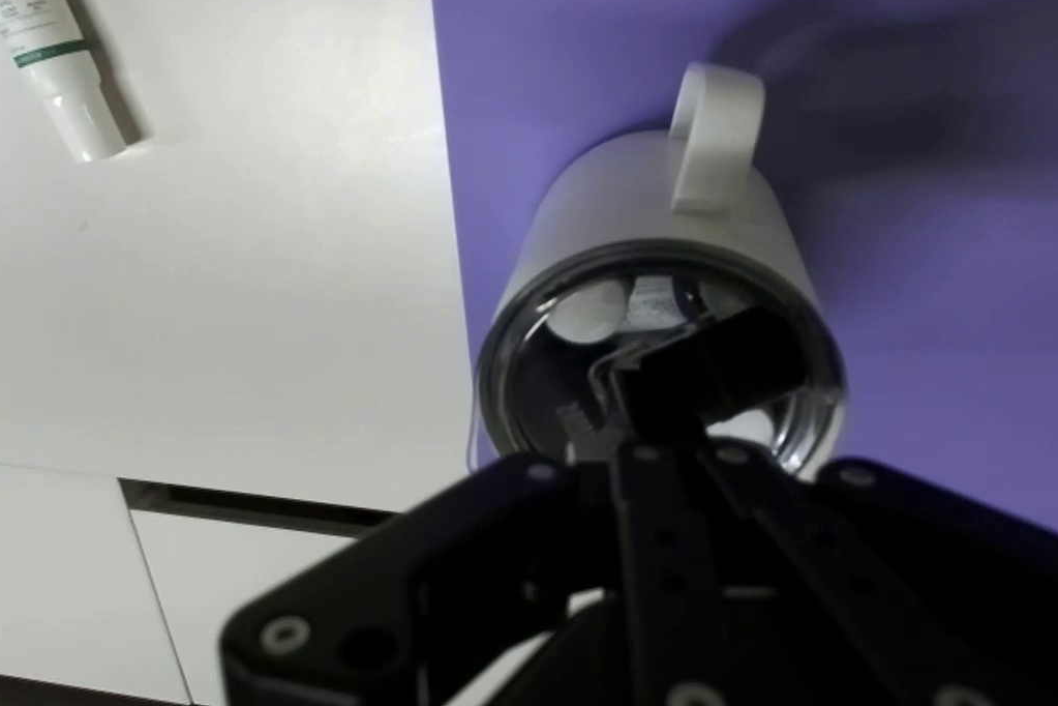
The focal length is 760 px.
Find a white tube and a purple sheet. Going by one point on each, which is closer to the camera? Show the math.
White tube: pixel (54, 76), depth ~ 25.1 cm
Purple sheet: pixel (964, 138), depth ~ 22.7 cm
Depths: 22.7 < 25.1
Closer: purple sheet
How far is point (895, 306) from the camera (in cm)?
25.6
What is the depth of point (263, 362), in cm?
31.9
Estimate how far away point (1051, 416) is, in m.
0.27
